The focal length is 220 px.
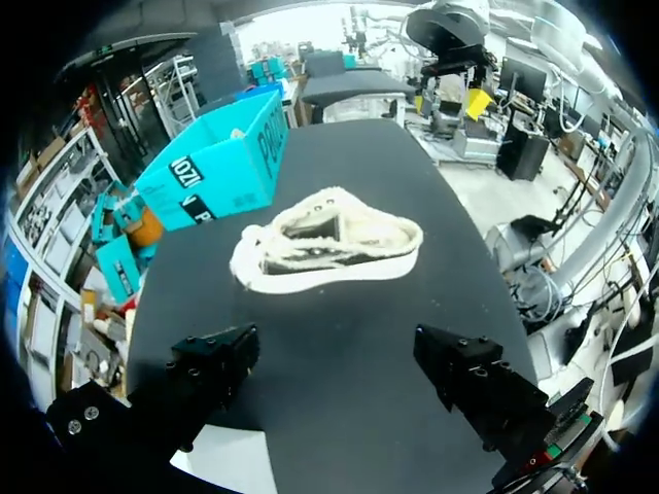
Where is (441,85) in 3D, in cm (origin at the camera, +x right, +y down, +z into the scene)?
(148.8, -235.3, 211.7)

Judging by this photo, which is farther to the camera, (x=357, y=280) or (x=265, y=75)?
(x=265, y=75)

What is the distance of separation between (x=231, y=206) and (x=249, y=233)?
16.9cm

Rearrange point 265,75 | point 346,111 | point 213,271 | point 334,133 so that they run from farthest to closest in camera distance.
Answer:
point 346,111
point 265,75
point 334,133
point 213,271

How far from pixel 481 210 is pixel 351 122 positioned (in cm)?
122.1

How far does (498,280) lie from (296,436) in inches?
13.99

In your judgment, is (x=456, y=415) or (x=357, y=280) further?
(x=357, y=280)

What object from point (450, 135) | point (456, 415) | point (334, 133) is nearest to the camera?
point (456, 415)

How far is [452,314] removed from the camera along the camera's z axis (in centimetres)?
25.2

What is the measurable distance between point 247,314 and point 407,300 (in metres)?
0.221

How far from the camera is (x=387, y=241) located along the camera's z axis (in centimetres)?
29.8

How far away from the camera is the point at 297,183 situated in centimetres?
44.6

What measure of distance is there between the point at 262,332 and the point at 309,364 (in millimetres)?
78

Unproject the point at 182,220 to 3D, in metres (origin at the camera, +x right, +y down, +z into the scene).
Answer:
(-0.339, -0.072, 0.394)

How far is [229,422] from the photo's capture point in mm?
190

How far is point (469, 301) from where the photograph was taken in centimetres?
25.8

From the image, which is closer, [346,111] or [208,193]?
[208,193]

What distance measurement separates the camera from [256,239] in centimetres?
26.5

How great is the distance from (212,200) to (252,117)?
1.270 ft

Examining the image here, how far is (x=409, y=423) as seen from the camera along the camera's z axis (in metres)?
0.180

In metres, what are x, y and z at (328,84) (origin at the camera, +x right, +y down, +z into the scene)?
(-0.045, -1.144, 1.159)

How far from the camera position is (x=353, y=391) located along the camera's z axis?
21.3cm

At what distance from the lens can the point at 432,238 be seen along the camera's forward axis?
0.328m
